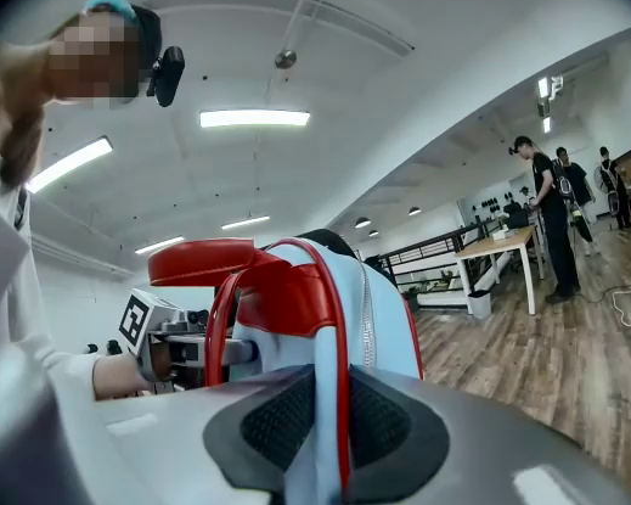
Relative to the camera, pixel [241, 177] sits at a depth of 390 centimeters.
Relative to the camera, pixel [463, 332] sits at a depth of 140 centimeters.
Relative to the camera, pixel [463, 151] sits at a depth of 401 centimeters.
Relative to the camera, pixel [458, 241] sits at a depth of 201 centimeters.
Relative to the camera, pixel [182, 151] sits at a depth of 258 centimeters.
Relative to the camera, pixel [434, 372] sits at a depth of 108 centimeters.
